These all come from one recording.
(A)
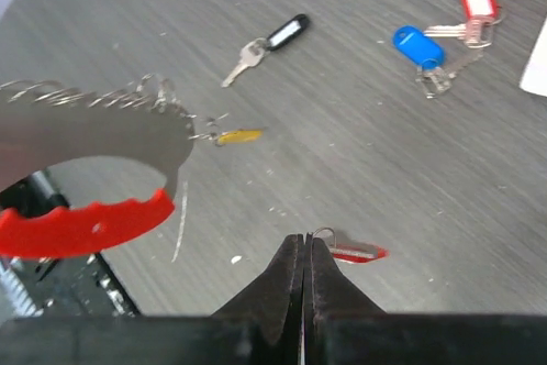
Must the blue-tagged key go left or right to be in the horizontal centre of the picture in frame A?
left

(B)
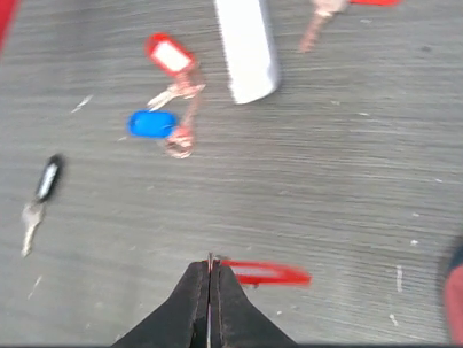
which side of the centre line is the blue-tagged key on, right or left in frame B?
left

